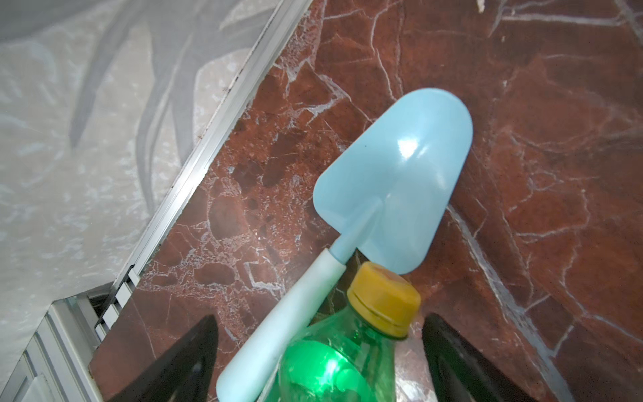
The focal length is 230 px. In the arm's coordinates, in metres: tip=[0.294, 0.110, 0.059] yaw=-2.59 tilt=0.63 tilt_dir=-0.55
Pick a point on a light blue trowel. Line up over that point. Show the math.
Light blue trowel: at (385, 189)
Going straight down, the gripper lands at: (343, 292)
Offset right in the picture ≈ 0.028 m
Offset up in the picture ≈ 0.060 m
Picture right, in the arm's axes = (cos(yaw), sin(yaw)) = (cos(-2.59), sin(-2.59)) = (-0.852, -0.524)
Picture up, in the arm's axes = (-sin(yaw), cos(yaw)) = (0.524, -0.852)
Move = offset right × picture right + offset up × picture up = 0.028 × (-0.852, -0.524) + 0.060 × (0.524, -0.852) = (0.008, -0.066) m
New position = tip + move = (0.294, 0.110) + (0.008, -0.066) = (0.302, 0.044) m
Length of the move = √(0.008² + (-0.066)²) = 0.066 m
Lined up to begin with (within 0.02 m)? 0.066 ≥ 0.02, so no
